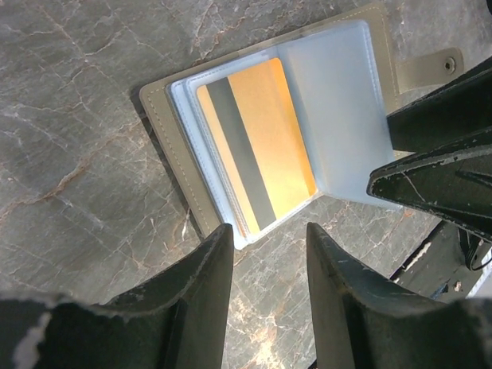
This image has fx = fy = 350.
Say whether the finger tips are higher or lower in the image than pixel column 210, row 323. Higher
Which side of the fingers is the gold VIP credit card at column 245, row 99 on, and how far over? Left by 0.5 in
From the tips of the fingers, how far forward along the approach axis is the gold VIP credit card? 2.7 in
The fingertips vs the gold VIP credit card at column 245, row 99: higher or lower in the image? Lower
